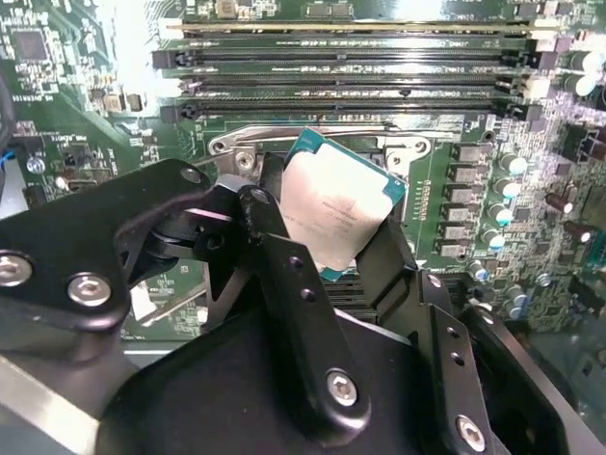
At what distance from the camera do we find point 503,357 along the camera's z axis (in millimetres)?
100

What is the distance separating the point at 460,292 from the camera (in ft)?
0.701

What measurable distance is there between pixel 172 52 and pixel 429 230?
147 millimetres

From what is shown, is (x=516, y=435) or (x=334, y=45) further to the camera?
(x=334, y=45)

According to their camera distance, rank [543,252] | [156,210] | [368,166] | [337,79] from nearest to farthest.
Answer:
1. [156,210]
2. [368,166]
3. [337,79]
4. [543,252]

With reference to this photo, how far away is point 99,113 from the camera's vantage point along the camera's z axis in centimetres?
17.0

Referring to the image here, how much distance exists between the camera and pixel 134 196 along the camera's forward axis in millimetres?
86

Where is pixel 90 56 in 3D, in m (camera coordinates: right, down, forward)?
(-0.091, -0.073, 0.159)

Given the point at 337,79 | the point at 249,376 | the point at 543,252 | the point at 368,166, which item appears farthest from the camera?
the point at 543,252

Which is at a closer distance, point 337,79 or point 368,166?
point 368,166

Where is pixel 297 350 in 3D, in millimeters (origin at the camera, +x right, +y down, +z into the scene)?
(-1, 21, 66)

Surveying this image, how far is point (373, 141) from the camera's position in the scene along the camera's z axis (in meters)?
0.178

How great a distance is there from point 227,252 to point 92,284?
0.164 feet

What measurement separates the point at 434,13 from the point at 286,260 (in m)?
0.130

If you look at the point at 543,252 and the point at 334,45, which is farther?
the point at 543,252

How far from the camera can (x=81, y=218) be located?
73 mm

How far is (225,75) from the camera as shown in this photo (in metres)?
0.161

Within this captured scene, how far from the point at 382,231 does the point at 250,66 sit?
8.9cm

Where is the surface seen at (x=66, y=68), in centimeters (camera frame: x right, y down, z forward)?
(-10.2, -6.8, 16.1)

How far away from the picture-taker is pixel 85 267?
0.064 metres

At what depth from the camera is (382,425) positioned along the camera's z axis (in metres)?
0.068

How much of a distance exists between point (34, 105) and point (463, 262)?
228 millimetres

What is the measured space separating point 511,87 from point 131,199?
15.6 centimetres
